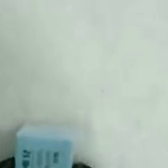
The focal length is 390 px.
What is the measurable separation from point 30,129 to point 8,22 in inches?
1.26

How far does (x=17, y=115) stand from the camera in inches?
4.59

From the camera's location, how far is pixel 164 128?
0.390 feet

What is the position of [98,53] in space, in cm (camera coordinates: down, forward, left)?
(-0.9, 11.5, -0.4)

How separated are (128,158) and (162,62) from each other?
0.100ft

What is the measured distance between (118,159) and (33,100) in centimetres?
3.1

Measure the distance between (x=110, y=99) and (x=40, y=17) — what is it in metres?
0.031

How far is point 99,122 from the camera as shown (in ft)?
0.386

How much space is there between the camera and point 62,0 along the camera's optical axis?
0.368 ft

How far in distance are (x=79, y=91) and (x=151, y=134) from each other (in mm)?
25

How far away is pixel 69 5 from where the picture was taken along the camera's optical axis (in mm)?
112

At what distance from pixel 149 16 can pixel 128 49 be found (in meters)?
0.011

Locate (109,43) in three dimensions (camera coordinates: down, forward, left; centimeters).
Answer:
(-1.2, 11.4, -0.7)

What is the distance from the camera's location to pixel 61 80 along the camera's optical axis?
0.378 feet

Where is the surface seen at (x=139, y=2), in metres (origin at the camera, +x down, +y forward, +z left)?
(-0.022, 0.113, -0.015)

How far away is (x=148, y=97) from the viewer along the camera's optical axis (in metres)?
0.117

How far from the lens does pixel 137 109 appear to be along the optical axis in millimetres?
118

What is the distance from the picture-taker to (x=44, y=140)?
0.370 ft
